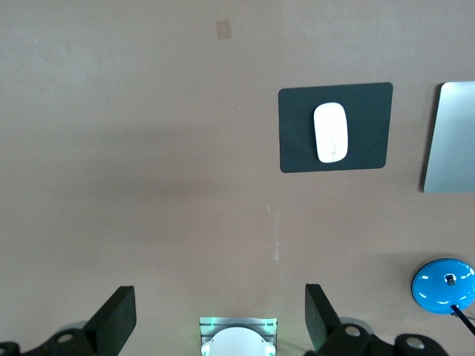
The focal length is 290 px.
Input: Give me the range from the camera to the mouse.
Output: Roughly 52.4 centimetres.
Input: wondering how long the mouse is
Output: Roughly 11.1 centimetres.
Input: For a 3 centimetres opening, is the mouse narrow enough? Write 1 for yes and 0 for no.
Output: 0
